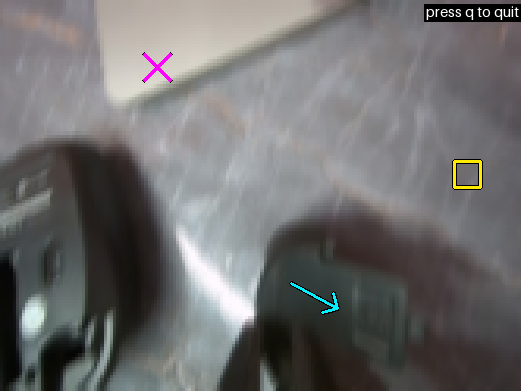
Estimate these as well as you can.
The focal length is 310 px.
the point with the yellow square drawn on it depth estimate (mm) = 94
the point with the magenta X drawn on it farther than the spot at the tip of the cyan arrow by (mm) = 46
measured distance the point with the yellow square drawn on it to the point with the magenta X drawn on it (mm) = 121
